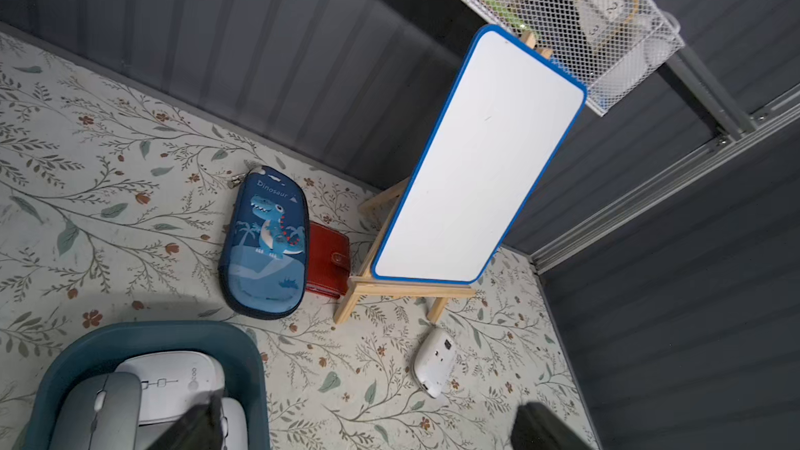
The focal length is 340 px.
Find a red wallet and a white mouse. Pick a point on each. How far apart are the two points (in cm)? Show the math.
Red wallet: at (330, 265), depth ~ 50.6 cm
White mouse: at (436, 357), depth ~ 50.5 cm
Difference across the image ~ 20.0 cm
Depth difference = 50.6 - 50.5 = 0.1 cm
Distance = sqrt(difference across the image**2 + depth difference**2) = sqrt(20.0**2 + 0.1**2) = 20.0 cm
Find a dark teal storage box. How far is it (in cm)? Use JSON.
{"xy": [94, 355], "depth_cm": 29.2}
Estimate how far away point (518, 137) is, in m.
0.427
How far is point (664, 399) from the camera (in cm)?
63.6
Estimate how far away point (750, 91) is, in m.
0.590
